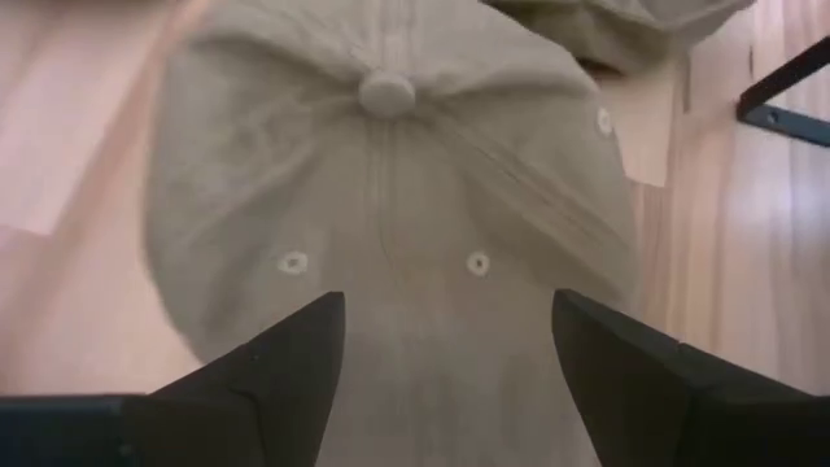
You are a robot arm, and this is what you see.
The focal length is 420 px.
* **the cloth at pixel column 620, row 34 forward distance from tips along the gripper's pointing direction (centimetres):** 15.2
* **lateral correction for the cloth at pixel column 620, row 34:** right
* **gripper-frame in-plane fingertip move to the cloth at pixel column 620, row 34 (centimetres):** right: 10.0, then up: 7.8
